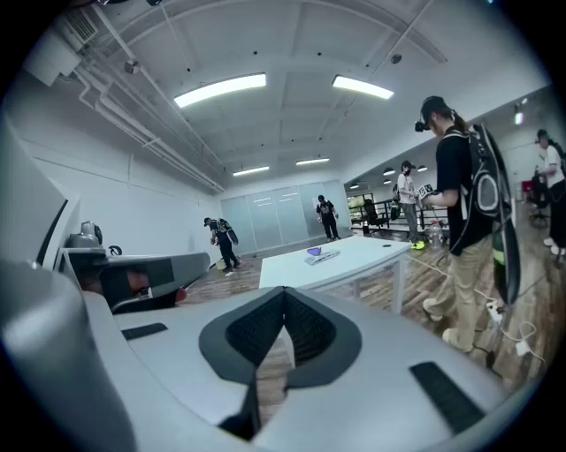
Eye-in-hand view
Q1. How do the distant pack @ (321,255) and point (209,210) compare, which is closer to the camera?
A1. distant pack @ (321,255)

